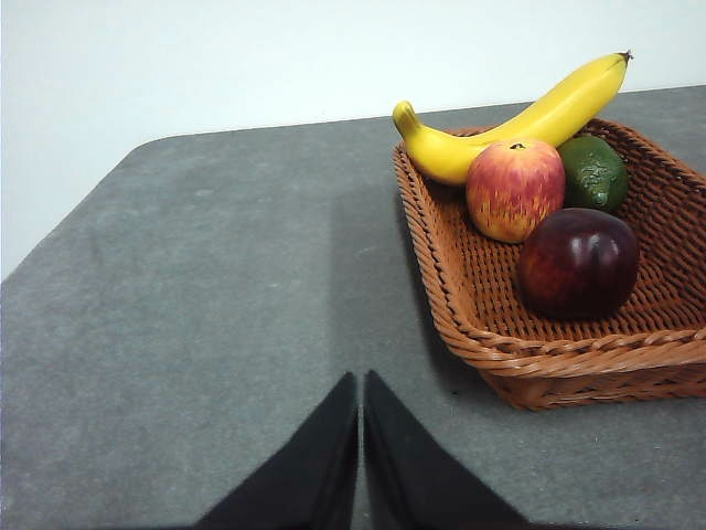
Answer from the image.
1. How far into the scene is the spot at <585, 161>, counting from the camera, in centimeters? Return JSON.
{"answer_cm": 37.2}
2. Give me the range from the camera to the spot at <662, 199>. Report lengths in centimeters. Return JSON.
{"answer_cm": 34.8}
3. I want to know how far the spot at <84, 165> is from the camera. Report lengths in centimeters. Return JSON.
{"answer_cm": 72.2}
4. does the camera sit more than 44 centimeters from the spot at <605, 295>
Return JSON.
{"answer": false}
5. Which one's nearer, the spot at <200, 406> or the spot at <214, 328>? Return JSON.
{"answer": "spot at <200, 406>"}
